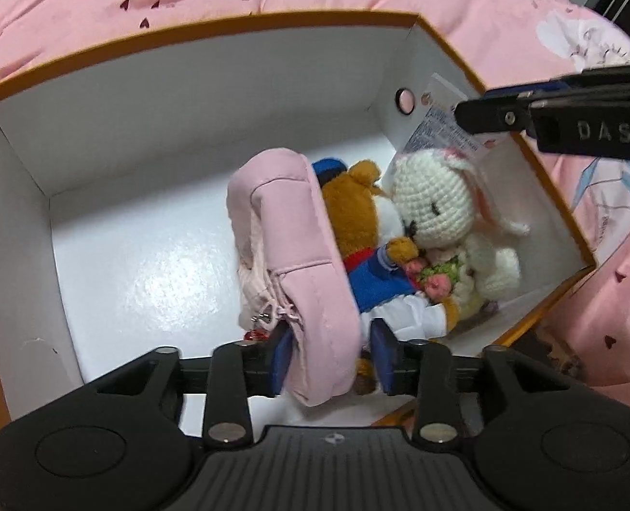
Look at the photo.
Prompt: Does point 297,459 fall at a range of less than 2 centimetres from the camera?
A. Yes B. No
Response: B

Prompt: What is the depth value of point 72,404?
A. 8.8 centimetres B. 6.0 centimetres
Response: B

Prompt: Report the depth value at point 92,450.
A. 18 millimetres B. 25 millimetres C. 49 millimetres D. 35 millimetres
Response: C

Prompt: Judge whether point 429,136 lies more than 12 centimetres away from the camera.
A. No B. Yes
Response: B

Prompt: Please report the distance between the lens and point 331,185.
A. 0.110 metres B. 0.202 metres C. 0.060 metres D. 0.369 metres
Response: B

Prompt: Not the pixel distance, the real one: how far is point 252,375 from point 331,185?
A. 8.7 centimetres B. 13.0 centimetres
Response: B

